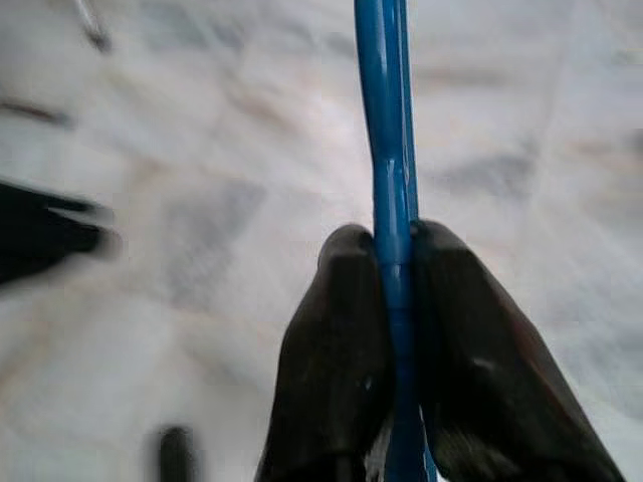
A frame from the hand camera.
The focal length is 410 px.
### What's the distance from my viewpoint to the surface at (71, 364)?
72.6 cm

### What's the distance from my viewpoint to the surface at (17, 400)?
72.7 cm

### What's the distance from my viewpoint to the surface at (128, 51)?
83.2 cm

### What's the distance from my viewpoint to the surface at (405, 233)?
8.5 cm

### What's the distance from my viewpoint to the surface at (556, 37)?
80.6 cm

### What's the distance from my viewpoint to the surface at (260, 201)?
74.6 cm

